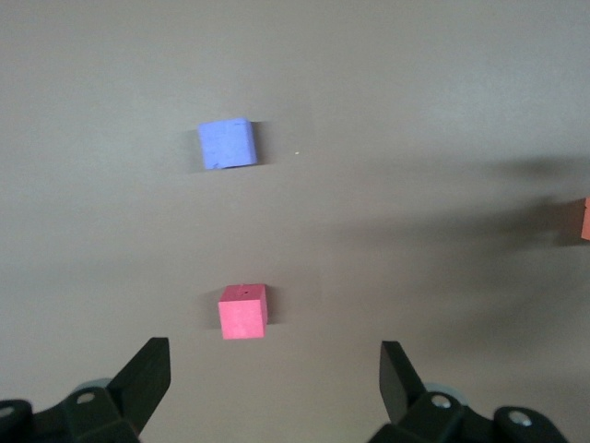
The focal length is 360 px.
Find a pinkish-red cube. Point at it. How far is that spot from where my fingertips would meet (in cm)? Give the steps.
Where the fingertips would meet: at (275, 360), depth: about 16.4 cm
Pinkish-red cube: at (243, 311), depth: about 50.7 cm
Forward = object depth - fingertip depth = 50.7 - 16.4 = 34.3 cm
Right of the fingertips: about -6.6 cm
Down from the fingertips: about 6.0 cm
Straight-line distance = sqrt(forward^2 + right^2 + down^2) = sqrt(34.3^2 + (-6.6)^2 + 6.0^2) = 35.4 cm
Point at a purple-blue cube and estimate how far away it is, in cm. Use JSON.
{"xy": [226, 144], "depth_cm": 45.7}
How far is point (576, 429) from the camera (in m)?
0.61
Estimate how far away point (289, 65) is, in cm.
49.1
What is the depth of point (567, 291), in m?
0.56
